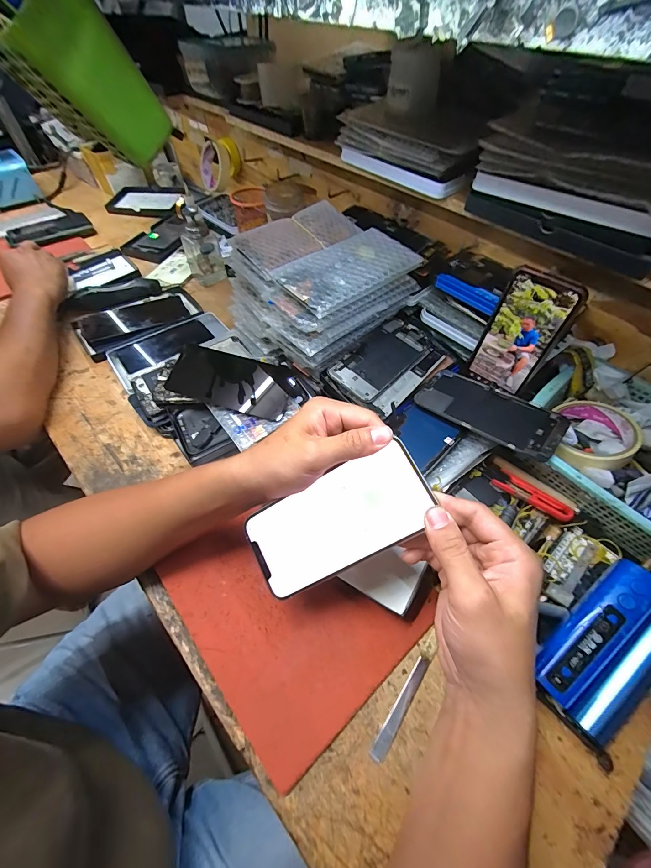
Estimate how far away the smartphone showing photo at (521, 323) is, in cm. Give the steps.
Edge pixels: (557, 276), (493, 385)
Physical size ≈ 14.7 cm
Size in pixels = sqrt((557 - 493)^2 + (385 - 276)^2) = 126 px
Focal length ≈ 340 px
Distance = focal length * physical size / size in pixels = 340 * 14.7 / 126 = 39.7 cm
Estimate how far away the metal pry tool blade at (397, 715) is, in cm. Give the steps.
Edge pixels: (425, 655), (374, 761)
Physical size ≈ 10.0 cm
Size in pixels = sqrt((425 - 374)^2 + (761 - 655)^2) = 118 px
Distance = focal length * physical size / size in pixels = 340 * 10.0 / 118 = 28.8 cm
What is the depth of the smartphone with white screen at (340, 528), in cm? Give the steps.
Edge pixels: (257, 562), (424, 478)
Physical size ≈ 15.5 cm
Size in pixels = sqrt((424 - 257)^2 + (562 - 478)^2) = 187 px
Distance = focal length * physical size / size in pixels = 340 * 15.5 / 187 = 28.2 cm
